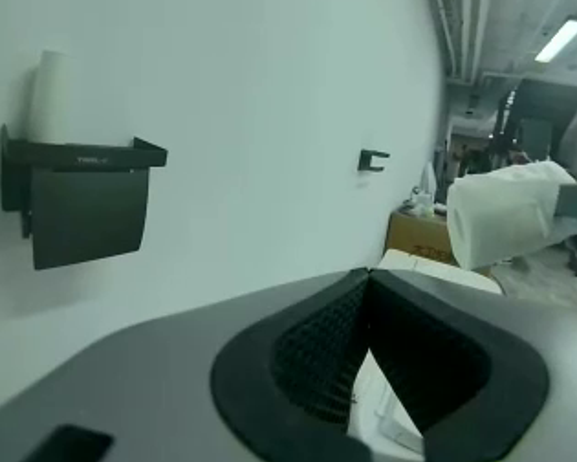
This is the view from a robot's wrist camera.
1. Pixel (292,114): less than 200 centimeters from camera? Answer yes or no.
Yes.
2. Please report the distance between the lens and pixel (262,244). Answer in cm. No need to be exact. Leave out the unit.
77
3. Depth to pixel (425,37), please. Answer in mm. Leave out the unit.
1810
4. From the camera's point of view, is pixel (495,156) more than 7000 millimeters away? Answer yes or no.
No.
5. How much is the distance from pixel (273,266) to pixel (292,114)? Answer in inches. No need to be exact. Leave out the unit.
17
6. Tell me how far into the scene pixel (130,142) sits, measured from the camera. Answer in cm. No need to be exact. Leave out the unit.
39
